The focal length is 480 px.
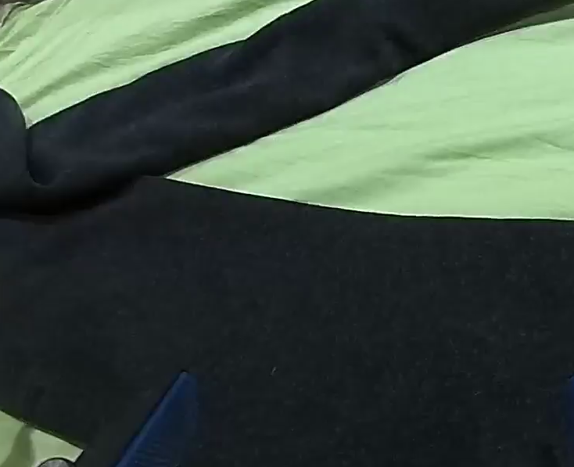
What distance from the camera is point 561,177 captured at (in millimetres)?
190

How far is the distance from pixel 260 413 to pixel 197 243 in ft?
0.283

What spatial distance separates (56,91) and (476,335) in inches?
13.49

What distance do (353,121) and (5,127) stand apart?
266 mm

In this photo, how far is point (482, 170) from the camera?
0.208 meters

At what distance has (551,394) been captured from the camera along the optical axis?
134 mm

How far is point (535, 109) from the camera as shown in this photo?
0.222m

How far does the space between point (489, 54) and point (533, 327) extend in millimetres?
189

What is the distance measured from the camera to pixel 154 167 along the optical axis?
264mm

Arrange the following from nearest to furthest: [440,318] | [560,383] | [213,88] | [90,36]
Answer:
1. [560,383]
2. [440,318]
3. [213,88]
4. [90,36]

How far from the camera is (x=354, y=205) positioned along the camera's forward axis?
218 mm

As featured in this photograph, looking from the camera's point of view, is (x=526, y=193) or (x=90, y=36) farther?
(x=90, y=36)

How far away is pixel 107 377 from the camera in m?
0.190

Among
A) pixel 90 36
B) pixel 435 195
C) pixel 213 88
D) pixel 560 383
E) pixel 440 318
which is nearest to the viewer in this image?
pixel 560 383

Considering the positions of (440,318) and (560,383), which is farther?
(440,318)

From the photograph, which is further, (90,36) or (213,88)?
(90,36)

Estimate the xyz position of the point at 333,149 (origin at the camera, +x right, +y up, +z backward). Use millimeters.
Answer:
(23, 44, -245)

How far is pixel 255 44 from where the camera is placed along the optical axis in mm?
300

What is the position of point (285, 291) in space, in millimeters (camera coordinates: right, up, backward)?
(-1, -23, -191)

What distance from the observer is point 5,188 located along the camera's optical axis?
0.280m

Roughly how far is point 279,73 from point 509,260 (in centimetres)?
18.3

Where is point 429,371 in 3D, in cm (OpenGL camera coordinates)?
(4.8, -4.7, -15.4)
